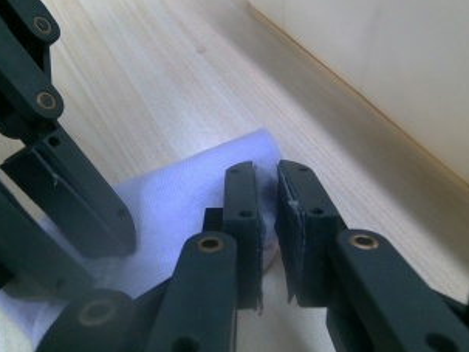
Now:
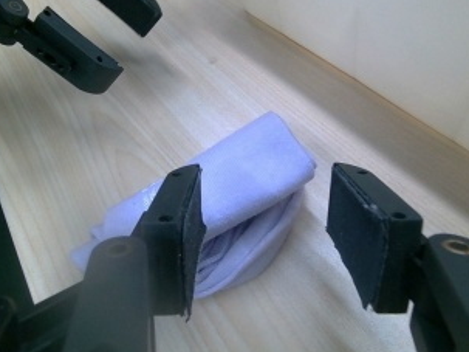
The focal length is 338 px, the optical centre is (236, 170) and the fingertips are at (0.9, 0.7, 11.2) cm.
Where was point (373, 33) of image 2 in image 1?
[392, 39]
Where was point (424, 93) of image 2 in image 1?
[443, 121]
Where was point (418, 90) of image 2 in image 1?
[436, 116]
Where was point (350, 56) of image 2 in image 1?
[358, 66]
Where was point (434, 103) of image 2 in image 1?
[453, 134]
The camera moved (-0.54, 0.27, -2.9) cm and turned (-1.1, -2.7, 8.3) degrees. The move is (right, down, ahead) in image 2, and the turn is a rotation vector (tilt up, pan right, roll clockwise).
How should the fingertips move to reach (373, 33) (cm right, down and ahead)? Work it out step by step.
Same point in image 1: (392, 39)
Lens distortion: small
With the camera's turn undone = (392, 39) rotated by (1.1, 2.7, -8.3) degrees = (391, 5)
Disparity in y = 5 - 33 = -28 px
Pixels from centre = 5 - 170 = -165 px
Depth = (focal length * move down - pixels from centre * move ahead) / disparity = (338 * 0.27 - (-165) * (-2.9)) / (-28) = (91.26 - 478.5) / (-28) = -387.24 / (-28) = 13.8 cm
Right of the camera = (x - centre x) * depth / focal length = (373 - 236) * 13.8 / 338 = 5.6 cm
Down from the camera = (y - centre y) * depth / focal length = (33 - 170) * 13.8 / 338 = -5.6 cm
From the fingertips = (right, down, depth) - fingertips = (5.6, -5.6, 13.8) - (0.9, 0.7, 11.2) = (4.7, -6.3, 2.6) cm
If I closed now, would that point be between the fingertips? no
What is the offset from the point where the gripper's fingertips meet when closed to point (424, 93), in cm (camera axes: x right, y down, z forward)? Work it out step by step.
Same point in image 1: (443, 121)
Lens distortion: small
With the camera's turn undone = (443, 121) rotated by (1.1, 2.7, -8.3) degrees = (456, 81)
Disparity in x = 456 - 424 = 32 px
Pixels from centre = 456 - 236 = 220 px
Depth = (focal length * move right - pixels from centre * move ahead) / disparity = (338 * (-0.54) - 220 * (-2.9)) / 32 = (-182.52 - (-638)) / 32 = 455.48 / 32 = 14.2 cm
Right of the camera = (x - centre x) * depth / focal length = (424 - 236) * 14.2 / 338 = 7.9 cm
Down from the camera = (y - centre y) * depth / focal length = (93 - 170) * 14.2 / 338 = -3.2 cm
From the fingertips = (right, down, depth) - fingertips = (7.9, -3.2, 14.2) - (0.9, 0.7, 11.2) = (7.0, -3.9, 3.0) cm
If I closed now, would that point be between the fingertips? no
